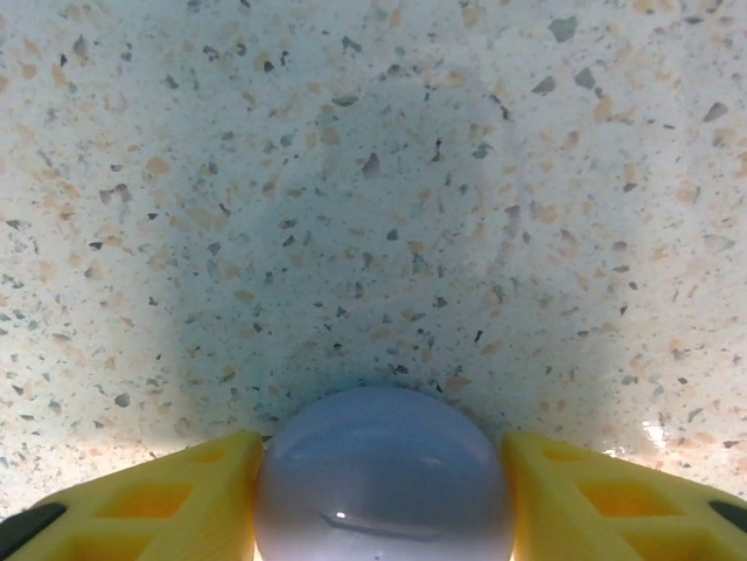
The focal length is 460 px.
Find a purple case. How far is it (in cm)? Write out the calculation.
Pixel: (383, 479)
Edges: (260, 473), (504, 473)
Size in pixels = 504 - 260 = 244 px
Physical size ≈ 4.4 cm
Distance from the camera = focal length × physical size / size in pixels = 460 × 4.4 / 244 = 8.3 cm
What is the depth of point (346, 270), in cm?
8.7
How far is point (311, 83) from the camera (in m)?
0.08
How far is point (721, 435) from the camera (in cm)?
9.2
